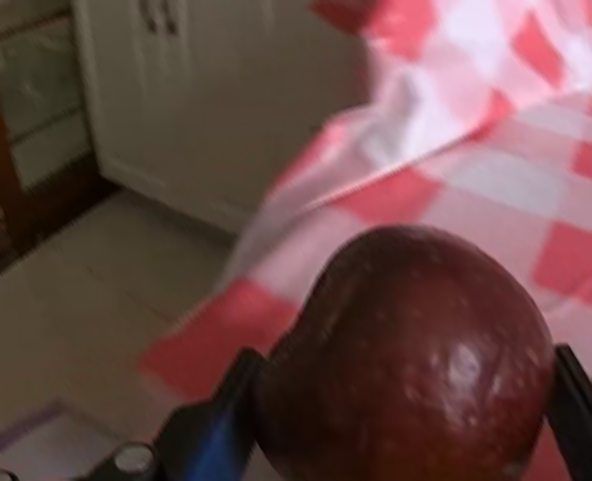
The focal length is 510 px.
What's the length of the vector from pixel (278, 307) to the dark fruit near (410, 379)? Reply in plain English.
The distance from pixel (278, 307) to the dark fruit near (410, 379) is 11 centimetres.
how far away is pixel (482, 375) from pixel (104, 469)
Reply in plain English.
The Euclidean distance from pixel (104, 469) to pixel (482, 375) measures 7 centimetres.
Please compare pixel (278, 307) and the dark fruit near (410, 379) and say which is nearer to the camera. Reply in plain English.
Depth-wise, of pixel (278, 307) and the dark fruit near (410, 379), the nearer is the dark fruit near (410, 379).
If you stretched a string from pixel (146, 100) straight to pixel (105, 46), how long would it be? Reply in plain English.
The distance of pixel (146, 100) from pixel (105, 46) is about 19 centimetres.
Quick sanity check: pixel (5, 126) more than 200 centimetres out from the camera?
no
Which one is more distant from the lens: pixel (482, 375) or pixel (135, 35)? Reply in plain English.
Seen from the camera, of pixel (482, 375) and pixel (135, 35) the further one is pixel (135, 35).
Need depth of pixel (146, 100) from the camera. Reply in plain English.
Seen from the camera, pixel (146, 100) lies at a depth of 114 centimetres.
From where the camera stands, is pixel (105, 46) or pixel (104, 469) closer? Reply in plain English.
Between pixel (105, 46) and pixel (104, 469), the one that comes first in depth is pixel (104, 469).
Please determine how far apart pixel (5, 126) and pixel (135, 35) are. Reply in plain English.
The distance separating pixel (5, 126) and pixel (135, 35) is roughly 53 centimetres.
